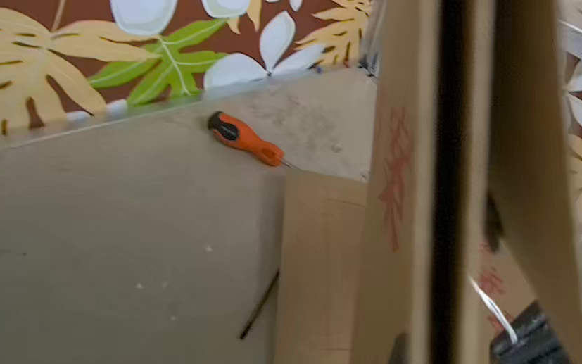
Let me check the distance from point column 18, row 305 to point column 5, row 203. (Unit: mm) 119 millimetres.
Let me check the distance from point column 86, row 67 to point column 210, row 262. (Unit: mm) 295 millimetres.
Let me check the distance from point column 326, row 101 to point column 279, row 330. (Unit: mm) 400 millimetres.
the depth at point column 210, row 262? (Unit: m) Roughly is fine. 0.57 metres.
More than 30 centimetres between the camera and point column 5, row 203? Yes.
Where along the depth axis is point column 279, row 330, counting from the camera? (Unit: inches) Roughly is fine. 20 inches.
